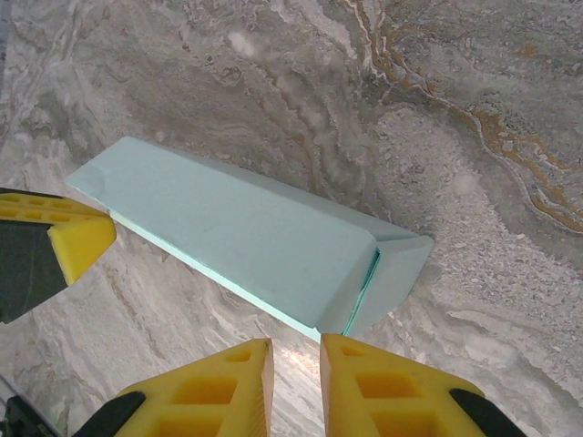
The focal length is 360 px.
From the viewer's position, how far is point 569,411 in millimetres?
174

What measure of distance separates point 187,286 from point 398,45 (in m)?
0.248

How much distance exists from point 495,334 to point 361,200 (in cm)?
10.7

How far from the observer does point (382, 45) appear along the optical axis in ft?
0.736

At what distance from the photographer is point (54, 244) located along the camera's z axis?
179 millimetres

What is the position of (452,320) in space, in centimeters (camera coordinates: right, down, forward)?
(9.1, 5.8, 20.2)

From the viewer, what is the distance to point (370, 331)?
22.6cm

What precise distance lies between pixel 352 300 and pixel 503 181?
12.2 cm

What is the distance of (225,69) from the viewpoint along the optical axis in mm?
291

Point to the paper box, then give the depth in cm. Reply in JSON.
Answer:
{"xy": [247, 231], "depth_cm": 13.3}

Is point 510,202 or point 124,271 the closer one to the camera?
point 510,202

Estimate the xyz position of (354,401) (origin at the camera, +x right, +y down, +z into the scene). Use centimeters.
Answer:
(1.1, 3.1, 6.1)

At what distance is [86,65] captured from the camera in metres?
0.396

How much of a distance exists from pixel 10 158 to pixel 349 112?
0.501m

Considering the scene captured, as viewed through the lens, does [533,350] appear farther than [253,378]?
Yes

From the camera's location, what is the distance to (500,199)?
190mm

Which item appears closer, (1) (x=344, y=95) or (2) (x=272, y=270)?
(2) (x=272, y=270)

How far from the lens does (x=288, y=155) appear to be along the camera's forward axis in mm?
259
